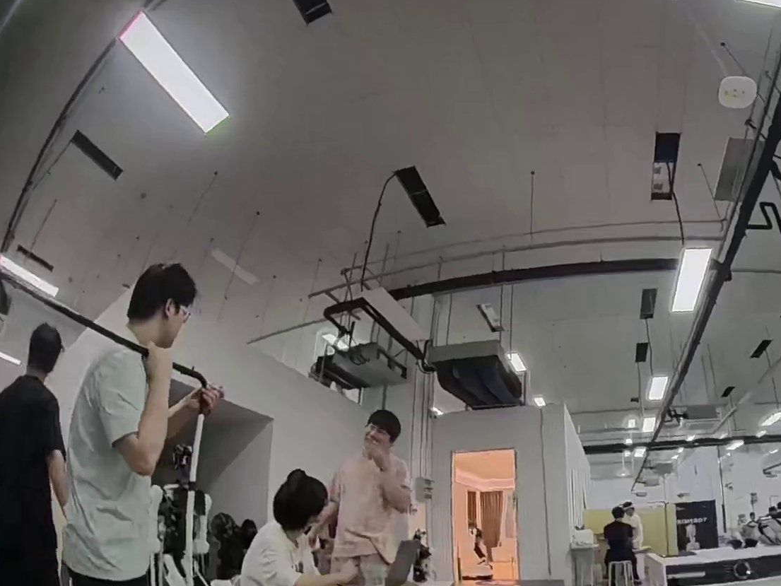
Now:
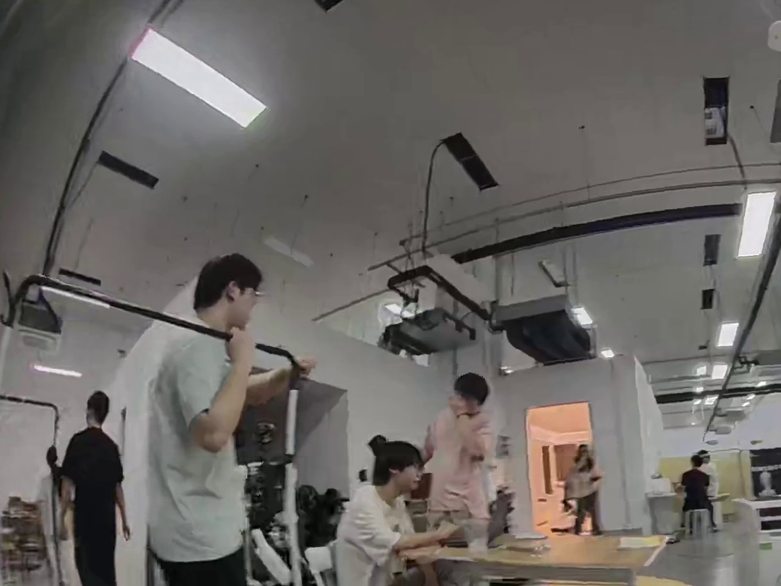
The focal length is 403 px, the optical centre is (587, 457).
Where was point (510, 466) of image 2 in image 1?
[432, 511]
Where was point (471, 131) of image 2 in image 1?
[424, 166]
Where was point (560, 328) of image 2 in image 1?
[491, 372]
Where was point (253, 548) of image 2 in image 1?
[163, 573]
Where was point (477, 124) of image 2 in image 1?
[432, 159]
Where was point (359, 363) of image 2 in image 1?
[288, 392]
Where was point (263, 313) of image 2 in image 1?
[199, 329]
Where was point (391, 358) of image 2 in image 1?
[322, 389]
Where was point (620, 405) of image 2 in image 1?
[547, 454]
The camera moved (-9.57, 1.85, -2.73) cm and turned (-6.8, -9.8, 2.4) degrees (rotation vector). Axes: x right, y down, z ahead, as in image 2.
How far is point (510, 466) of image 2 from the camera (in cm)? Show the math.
Same point in image 1: (432, 511)
Lens distortion: small
Without the rotation = (432, 511) rotated by (6.8, 9.8, -2.4) degrees = (509, 466)
Disparity in x = 509 − 510 = -1 px, too small to triangulate
Estimated depth ≈ 663.8 cm
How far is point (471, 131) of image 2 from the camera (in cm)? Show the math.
Same point in image 1: (424, 166)
Lens distortion: too large to triangulate
Estimated depth ≈ 368.2 cm
